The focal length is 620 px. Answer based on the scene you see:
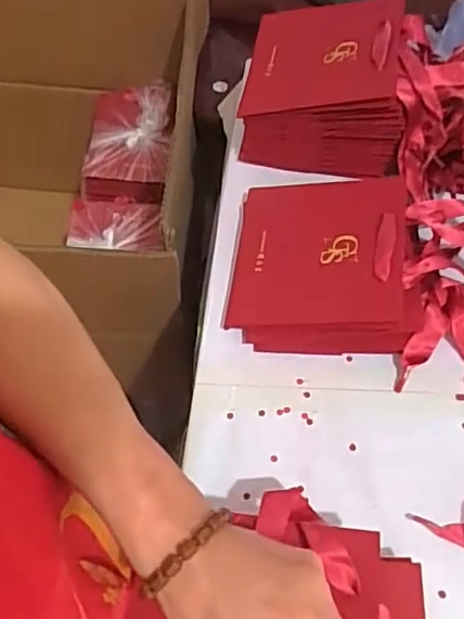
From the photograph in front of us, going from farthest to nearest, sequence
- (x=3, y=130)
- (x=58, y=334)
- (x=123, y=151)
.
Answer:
(x=3, y=130)
(x=123, y=151)
(x=58, y=334)

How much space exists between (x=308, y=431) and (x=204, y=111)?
0.44 m

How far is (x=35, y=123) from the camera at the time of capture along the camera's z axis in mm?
985

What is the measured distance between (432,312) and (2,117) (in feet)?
2.54

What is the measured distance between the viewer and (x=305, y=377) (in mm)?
480

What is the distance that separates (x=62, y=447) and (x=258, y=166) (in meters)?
0.38

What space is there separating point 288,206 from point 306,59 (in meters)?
0.14

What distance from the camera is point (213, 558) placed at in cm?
29.0

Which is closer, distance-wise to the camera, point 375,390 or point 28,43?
point 375,390

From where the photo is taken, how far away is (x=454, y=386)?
1.545ft

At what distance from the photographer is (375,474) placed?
438mm

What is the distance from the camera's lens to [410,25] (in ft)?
1.84

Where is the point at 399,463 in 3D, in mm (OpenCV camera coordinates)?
(122, 112, 442)

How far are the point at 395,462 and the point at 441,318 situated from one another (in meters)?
0.12

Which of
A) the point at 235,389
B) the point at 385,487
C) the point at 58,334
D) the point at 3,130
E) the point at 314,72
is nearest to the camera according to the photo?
the point at 58,334

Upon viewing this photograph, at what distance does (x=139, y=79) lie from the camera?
87.8 centimetres

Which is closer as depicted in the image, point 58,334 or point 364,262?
point 58,334

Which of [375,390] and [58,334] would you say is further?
[375,390]

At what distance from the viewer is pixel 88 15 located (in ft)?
2.60

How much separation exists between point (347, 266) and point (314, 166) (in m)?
0.14

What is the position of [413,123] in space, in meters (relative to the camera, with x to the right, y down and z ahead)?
(0.159, -0.163, 0.529)

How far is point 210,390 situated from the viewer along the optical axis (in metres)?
0.48

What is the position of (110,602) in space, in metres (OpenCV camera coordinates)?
(-0.059, 0.143, 0.308)
